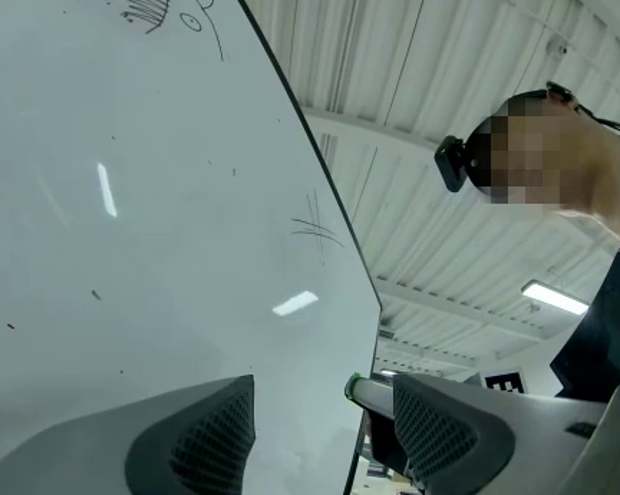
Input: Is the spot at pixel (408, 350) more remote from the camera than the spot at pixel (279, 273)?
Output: Yes
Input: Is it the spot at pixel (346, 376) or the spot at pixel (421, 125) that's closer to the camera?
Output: spot at pixel (346, 376)
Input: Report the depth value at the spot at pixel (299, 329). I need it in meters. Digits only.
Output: 0.36
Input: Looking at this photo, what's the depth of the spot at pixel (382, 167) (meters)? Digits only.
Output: 1.64
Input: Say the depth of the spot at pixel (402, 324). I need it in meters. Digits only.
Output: 3.14
